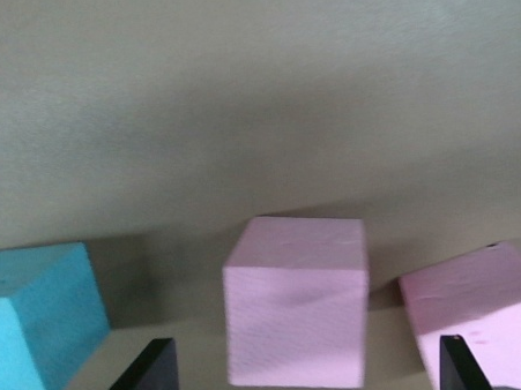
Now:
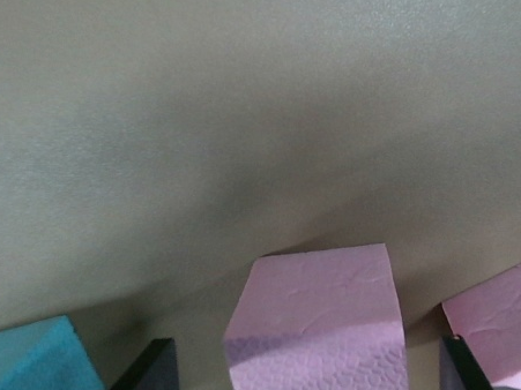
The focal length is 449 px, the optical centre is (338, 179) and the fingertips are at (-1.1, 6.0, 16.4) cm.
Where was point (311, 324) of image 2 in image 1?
[295, 265]
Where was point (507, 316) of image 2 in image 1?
[450, 289]
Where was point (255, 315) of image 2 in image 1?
[250, 255]
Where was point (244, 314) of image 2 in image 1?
[240, 253]
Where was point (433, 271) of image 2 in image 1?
[398, 249]
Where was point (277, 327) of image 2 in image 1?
[268, 264]
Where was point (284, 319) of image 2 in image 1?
[274, 259]
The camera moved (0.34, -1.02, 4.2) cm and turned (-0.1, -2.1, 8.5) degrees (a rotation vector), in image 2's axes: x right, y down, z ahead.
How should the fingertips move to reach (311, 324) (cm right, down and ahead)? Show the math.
In image 1: (295, 265)
Lens distortion: small
With the camera's turn undone = (295, 265) rotated by (0.1, 2.1, -8.5) degrees = (325, 268)
Shift in y = 268 - 324 = -56 px
Pixels from centre = 268 - 179 = 89 px
Depth = (focal length · move down - pixels from centre · move ahead) / shift = (449 · (-1.02) - 89 · 4.2) / (-56) = (-457.98 - 373.8) / (-56) = -831.78 / (-56) = 14.9 cm
Right of the camera = (x - centre x) · depth / focal length = (311 - 338) · 14.9 / 449 = -0.9 cm
Down from the camera = (y - centre y) · depth / focal length = (324 - 179) · 14.9 / 449 = 4.8 cm
Offset = (right, down, depth) - fingertips = (-0.9, 4.8, 14.9) - (-1.1, 6.0, 16.4) = (0.2, -1.2, -1.5) cm
Between the fingers? maybe
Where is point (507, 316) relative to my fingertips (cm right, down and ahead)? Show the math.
In image 1: (450, 289)
Lens distortion: small
With the camera's turn undone = (450, 289) rotated by (0.1, 2.1, -8.5) degrees = (483, 270)
Shift in y = 270 - 316 = -46 px
Pixels from centre = 270 - 179 = 91 px
Depth = (focal length · move down - pixels from centre · move ahead) / shift = (449 · (-1.02) - 91 · 4.2) / (-46) = (-457.98 - 382.2) / (-46) = -840.18 / (-46) = 18.3 cm
Right of the camera = (x - centre x) · depth / focal length = (507 - 338) · 18.3 / 449 = 6.9 cm
Down from the camera = (y - centre y) · depth / focal length = (316 - 179) · 18.3 / 449 = 5.6 cm
Offset = (right, down, depth) - fingertips = (6.9, 5.6, 18.3) - (-1.1, 6.0, 16.4) = (8.0, -0.4, 1.9) cm
Between the fingers? no
